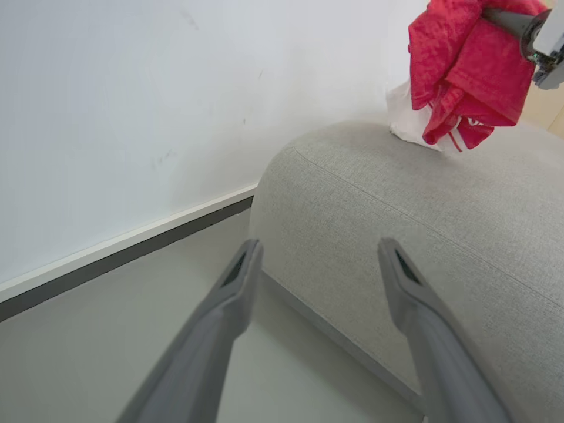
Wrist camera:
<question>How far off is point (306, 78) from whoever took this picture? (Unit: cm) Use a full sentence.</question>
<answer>From the look of it, point (306, 78) is 73.7 cm from the camera.</answer>
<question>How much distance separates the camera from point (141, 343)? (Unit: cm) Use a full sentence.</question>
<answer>The z-distance from the camera to point (141, 343) is 48.5 cm.</answer>
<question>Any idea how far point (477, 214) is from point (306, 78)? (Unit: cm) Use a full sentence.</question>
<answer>The distance separating point (477, 214) and point (306, 78) is roughly 56.2 cm.</answer>
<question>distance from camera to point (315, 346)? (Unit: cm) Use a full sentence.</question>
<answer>In this image, the depth of point (315, 346) is roughly 52.5 cm.</answer>
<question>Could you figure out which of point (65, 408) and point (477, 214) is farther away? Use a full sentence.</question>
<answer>Of point (65, 408) and point (477, 214), the one sitting further away is point (65, 408).</answer>
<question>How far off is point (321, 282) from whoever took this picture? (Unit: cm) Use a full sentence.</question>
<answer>Along the camera's viewing axis, point (321, 282) is 42.2 cm out.</answer>
